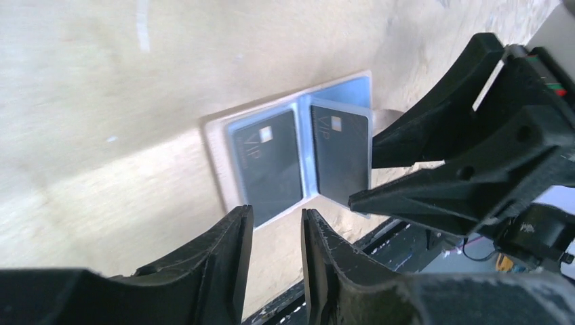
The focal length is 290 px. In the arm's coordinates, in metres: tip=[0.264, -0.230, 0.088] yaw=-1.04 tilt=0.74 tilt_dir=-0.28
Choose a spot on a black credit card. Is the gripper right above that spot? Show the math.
Black credit card: pixel (264, 141)
Spot straight below the gripper: (218, 165)
Error right in the image ~ 0.037 m
Error up in the image ~ 0.012 m
Image right, in the arm's axes = (cos(yaw), sin(yaw)) = (cos(-1.04), sin(-1.04)) = (0.506, -0.862)
Image up, in the arm's axes = (-sin(yaw), cos(yaw)) = (0.862, 0.506)
Move = error right * image right + error up * image up = 0.037 * (0.506, -0.862) + 0.012 * (0.862, 0.506) = (0.029, -0.026) m
New position = tip + move = (0.264, -0.230) + (0.029, -0.026) = (0.293, -0.256) m
Length of the move = sqrt(0.029**2 + (-0.026)**2) = 0.039 m
Lined up (within 0.02 m)? 0.039 >= 0.02, so no
